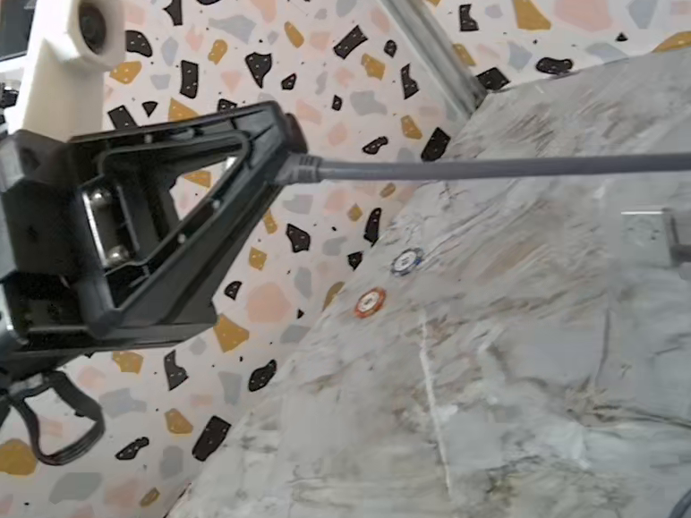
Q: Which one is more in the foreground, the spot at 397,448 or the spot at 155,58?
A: The spot at 397,448
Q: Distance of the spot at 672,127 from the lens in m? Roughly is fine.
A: 0.60 m
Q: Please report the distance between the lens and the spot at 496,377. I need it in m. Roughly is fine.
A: 0.52 m
